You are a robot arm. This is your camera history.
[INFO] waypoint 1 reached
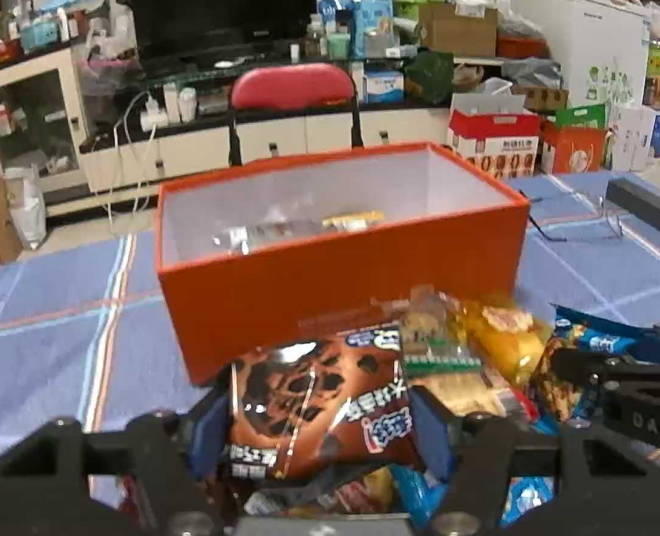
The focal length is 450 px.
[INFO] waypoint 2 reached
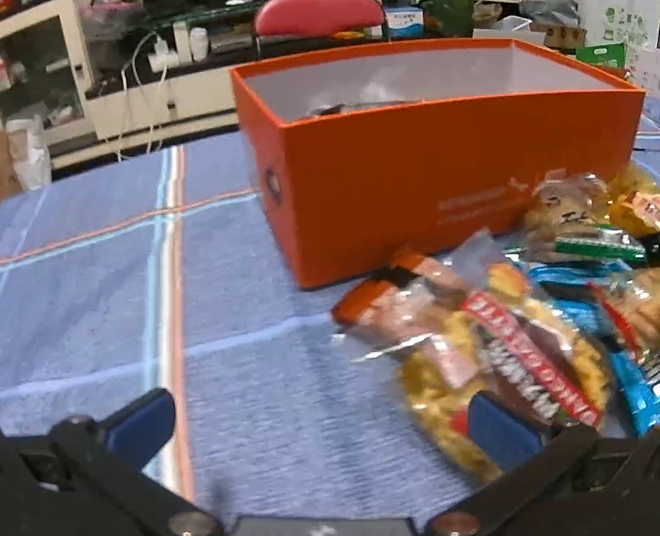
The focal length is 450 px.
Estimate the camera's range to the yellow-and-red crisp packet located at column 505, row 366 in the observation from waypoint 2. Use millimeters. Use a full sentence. The yellow-and-red crisp packet located at column 505, row 366 in the observation from waypoint 2 sits 166mm from the camera.
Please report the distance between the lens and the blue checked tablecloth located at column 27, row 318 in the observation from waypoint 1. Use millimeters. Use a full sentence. The blue checked tablecloth located at column 27, row 318 in the observation from waypoint 1 appears at a camera distance of 399mm.
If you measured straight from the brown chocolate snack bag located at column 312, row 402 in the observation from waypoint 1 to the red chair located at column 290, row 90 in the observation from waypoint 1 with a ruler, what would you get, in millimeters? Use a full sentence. Taking depth into account, the brown chocolate snack bag located at column 312, row 402 in the observation from waypoint 1 and the red chair located at column 290, row 90 in the observation from waypoint 1 are 1037mm apart.
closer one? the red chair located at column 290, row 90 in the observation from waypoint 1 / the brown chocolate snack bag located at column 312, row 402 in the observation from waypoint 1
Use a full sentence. In the comparison between the red chair located at column 290, row 90 in the observation from waypoint 1 and the brown chocolate snack bag located at column 312, row 402 in the observation from waypoint 1, the closer to the camera is the brown chocolate snack bag.
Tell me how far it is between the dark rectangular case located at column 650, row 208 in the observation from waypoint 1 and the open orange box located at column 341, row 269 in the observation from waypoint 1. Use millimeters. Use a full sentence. The Euclidean distance from the dark rectangular case located at column 650, row 208 in the observation from waypoint 1 to the open orange box located at column 341, row 269 in the observation from waypoint 1 measures 499mm.
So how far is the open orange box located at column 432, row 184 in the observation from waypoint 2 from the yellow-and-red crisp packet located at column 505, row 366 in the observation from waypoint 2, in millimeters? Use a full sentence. distance from the open orange box located at column 432, row 184 in the observation from waypoint 2 to the yellow-and-red crisp packet located at column 505, row 366 in the observation from waypoint 2 is roughly 120mm
